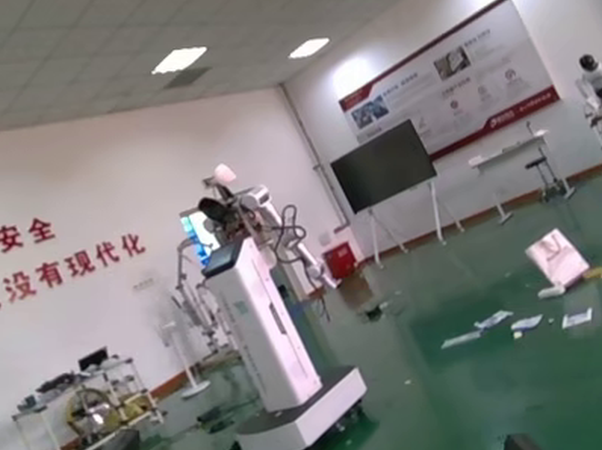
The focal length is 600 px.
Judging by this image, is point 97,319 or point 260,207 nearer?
point 260,207

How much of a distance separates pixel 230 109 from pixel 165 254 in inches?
96.10

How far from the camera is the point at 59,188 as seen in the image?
6.56 meters

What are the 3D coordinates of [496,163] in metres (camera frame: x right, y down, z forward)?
(2.401, -0.757, 7.309)

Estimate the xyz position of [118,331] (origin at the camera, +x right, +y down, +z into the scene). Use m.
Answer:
(-2.006, 1.169, 6.503)

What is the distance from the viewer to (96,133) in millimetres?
7032

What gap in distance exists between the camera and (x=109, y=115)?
7230 millimetres

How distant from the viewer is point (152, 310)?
6.83 m

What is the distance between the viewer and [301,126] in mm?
8938

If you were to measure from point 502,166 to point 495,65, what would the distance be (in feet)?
4.09

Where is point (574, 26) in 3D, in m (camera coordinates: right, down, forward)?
(3.115, -2.275, 6.726)

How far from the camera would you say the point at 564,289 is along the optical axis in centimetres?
375.6

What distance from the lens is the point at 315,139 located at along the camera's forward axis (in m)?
8.80

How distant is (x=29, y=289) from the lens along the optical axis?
19.704 ft

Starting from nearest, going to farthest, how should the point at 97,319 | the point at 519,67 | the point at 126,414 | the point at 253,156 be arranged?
the point at 126,414, the point at 97,319, the point at 519,67, the point at 253,156

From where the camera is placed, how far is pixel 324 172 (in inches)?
345.69

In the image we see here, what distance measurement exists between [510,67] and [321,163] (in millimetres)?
2948

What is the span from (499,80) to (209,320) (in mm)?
4526

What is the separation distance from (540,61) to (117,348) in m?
5.84

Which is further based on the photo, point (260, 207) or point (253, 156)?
point (253, 156)

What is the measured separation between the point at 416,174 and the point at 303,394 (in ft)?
16.30

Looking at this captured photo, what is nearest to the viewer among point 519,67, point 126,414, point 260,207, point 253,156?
point 260,207
